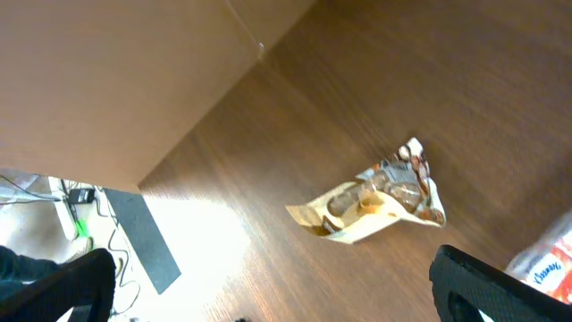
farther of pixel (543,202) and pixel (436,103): pixel (436,103)
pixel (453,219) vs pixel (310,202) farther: pixel (310,202)
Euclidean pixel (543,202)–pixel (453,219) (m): 0.10
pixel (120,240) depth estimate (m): 1.84
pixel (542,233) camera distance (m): 0.34
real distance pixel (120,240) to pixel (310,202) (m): 1.81
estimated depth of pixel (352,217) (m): 0.40
